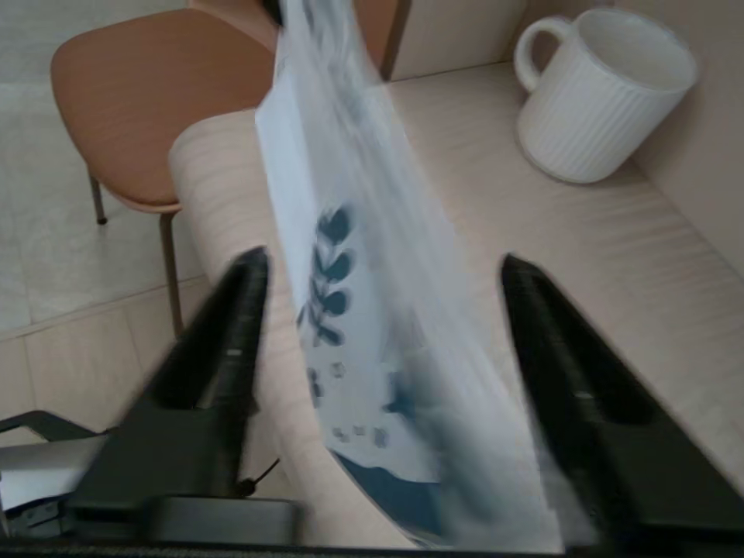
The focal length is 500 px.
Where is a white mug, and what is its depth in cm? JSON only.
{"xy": [618, 76], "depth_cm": 31.8}
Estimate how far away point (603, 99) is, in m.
0.33
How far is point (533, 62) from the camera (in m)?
0.41
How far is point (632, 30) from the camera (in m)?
0.36
